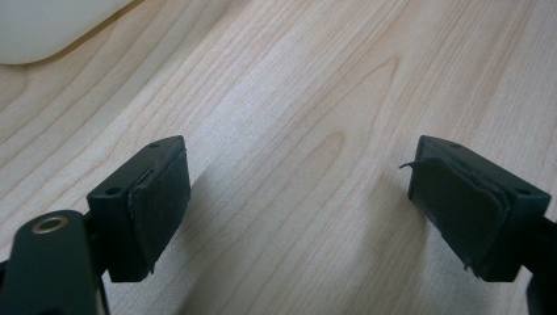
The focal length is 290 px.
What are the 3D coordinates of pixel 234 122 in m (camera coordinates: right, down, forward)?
(-0.018, -0.014, 0.114)

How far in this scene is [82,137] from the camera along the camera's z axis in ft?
0.36

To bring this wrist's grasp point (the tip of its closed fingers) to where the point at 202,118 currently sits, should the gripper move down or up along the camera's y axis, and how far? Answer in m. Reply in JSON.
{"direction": "up", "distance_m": 0.018}

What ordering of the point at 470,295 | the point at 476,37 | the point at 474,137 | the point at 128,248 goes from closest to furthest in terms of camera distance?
the point at 128,248
the point at 470,295
the point at 474,137
the point at 476,37

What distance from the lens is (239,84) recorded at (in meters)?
0.12

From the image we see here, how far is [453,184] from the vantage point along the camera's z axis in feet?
0.24

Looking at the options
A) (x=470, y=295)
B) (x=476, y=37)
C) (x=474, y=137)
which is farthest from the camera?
(x=476, y=37)

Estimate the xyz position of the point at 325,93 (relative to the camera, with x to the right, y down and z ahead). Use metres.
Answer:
(0.020, -0.027, 0.120)

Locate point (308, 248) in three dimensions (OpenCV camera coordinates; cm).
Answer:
(1.0, 3.0, 9.5)

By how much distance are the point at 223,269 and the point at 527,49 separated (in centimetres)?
16.3

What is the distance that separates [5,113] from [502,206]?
170mm

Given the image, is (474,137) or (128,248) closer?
(128,248)

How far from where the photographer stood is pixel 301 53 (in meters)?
0.13

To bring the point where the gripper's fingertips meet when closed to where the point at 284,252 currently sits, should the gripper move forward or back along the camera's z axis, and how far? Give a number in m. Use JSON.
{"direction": "back", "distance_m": 0.017}

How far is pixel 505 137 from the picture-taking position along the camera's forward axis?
0.366ft

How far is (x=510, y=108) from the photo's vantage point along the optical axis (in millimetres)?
117

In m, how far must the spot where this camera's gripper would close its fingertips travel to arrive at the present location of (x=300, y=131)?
0.01

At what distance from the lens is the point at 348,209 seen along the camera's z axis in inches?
3.94

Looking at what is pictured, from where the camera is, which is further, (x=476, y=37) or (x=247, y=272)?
(x=476, y=37)

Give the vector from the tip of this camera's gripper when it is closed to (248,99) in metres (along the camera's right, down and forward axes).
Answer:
(-0.022, -0.026, 0.007)

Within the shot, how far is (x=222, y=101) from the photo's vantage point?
0.389 feet

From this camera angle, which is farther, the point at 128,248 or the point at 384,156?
the point at 384,156

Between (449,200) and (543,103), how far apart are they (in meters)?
0.09

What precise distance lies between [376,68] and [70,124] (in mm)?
130

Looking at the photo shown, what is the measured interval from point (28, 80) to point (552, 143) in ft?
0.71

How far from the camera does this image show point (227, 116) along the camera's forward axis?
11.6 cm
